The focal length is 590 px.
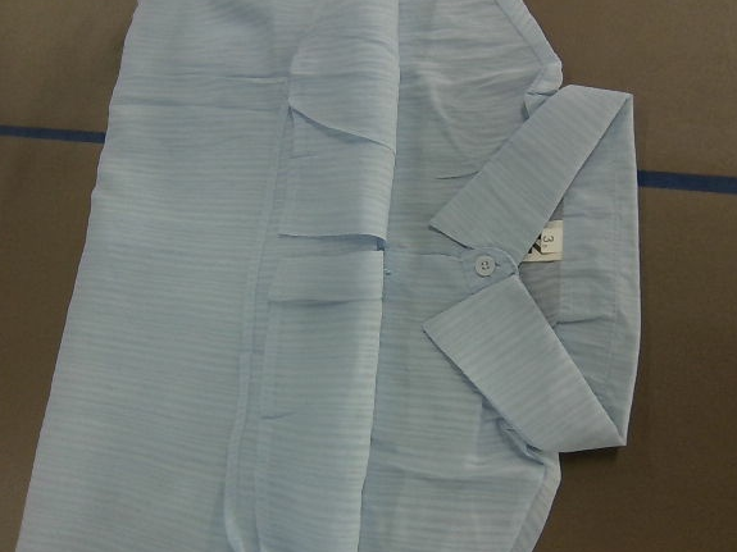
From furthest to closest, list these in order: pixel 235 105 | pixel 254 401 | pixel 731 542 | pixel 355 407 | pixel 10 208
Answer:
pixel 10 208 → pixel 235 105 → pixel 254 401 → pixel 355 407 → pixel 731 542

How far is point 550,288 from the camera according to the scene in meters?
0.339

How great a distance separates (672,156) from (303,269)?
23.2 cm

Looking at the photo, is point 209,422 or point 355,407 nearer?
point 355,407

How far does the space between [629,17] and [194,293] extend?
0.336 m

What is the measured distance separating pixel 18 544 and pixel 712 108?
20.78 inches

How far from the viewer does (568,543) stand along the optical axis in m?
0.309

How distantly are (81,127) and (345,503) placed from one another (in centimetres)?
37.7

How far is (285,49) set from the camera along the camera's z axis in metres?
0.449

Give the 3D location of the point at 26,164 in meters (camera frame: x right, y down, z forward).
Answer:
(-0.295, -0.096, 0.506)

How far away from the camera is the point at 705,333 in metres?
0.313

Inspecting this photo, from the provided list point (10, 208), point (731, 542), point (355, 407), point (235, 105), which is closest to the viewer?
point (731, 542)

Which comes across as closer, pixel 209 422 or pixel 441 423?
pixel 441 423

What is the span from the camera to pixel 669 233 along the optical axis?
0.330 metres

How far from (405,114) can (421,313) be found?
0.138 metres

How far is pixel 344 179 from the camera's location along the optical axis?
391 mm

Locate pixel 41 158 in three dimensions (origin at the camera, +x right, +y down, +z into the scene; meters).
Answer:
(-0.280, -0.101, 0.502)

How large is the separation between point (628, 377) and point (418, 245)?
141 millimetres

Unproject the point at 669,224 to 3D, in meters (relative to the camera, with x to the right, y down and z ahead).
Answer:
(0.167, -0.028, 0.331)

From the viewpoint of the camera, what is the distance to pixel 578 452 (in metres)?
0.318

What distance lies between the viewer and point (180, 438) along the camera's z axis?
15.44 inches

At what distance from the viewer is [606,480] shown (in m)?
0.310

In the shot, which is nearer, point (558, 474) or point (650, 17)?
point (558, 474)
